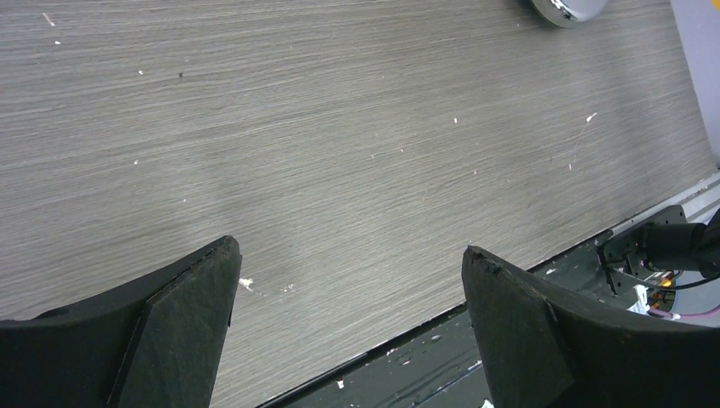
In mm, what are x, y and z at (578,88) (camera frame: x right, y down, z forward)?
(303, -161, 504)

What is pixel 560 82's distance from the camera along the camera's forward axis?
49.0 centimetres

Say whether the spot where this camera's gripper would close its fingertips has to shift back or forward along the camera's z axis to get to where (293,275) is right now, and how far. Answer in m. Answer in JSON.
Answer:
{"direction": "forward", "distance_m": 0.175}

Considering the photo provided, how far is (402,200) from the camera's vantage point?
376 millimetres

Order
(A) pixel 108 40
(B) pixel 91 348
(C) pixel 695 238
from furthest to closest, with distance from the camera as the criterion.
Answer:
(C) pixel 695 238 > (A) pixel 108 40 > (B) pixel 91 348

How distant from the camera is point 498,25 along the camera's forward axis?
1.489 ft

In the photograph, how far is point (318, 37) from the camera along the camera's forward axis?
0.356m

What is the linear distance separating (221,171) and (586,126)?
47.8cm

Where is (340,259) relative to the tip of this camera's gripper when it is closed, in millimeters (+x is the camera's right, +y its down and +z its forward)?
(-15, 33, 194)

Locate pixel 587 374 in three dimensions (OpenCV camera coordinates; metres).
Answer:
(0.043, 0.032, 0.068)

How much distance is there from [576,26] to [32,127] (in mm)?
629

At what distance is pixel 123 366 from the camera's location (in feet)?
0.239

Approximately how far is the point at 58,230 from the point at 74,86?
0.108 meters

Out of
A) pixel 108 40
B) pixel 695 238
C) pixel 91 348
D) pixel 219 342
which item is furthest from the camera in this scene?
pixel 695 238

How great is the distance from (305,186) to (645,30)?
623 millimetres

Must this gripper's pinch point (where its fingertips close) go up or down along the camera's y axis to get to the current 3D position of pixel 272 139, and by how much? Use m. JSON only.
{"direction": "up", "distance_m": 0.077}

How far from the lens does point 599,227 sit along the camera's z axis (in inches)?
19.38

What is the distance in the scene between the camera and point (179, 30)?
12.05 inches

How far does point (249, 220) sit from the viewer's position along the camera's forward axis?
12.36 inches

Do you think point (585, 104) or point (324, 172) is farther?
point (585, 104)

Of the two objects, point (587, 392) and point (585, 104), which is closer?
point (587, 392)

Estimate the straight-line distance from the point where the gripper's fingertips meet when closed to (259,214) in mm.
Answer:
189

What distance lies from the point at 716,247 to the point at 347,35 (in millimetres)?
484

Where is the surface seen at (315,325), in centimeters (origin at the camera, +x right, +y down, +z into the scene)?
(-4.0, 10.8, 32.8)

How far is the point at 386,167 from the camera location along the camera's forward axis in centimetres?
37.2

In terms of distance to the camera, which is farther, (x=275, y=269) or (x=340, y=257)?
(x=340, y=257)

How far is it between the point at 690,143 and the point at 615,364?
755 millimetres
